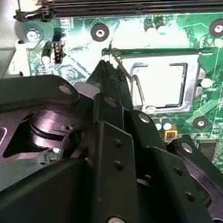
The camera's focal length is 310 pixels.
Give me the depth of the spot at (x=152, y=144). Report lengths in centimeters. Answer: 11.4 centimetres
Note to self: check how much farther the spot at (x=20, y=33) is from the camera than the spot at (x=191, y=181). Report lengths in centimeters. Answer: 10.5 centimetres
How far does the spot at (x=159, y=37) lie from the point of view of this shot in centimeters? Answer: 19.9 centimetres
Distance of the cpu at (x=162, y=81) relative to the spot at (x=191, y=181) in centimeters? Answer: 12.4 centimetres
